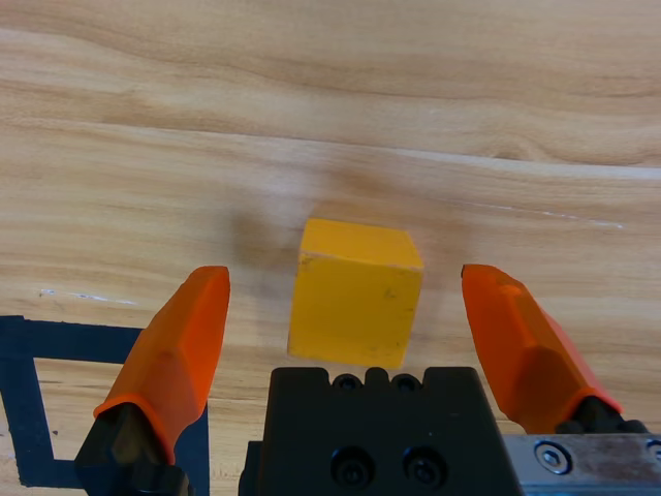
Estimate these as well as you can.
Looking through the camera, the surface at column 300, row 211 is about 16.1 cm away.
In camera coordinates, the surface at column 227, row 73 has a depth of 14.5 cm.
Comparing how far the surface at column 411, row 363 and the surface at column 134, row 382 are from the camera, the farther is the surface at column 411, row 363.
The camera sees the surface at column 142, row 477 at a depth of 7.7 cm.
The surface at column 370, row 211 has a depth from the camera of 16.0 cm.
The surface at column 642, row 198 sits 15.6 cm from the camera.
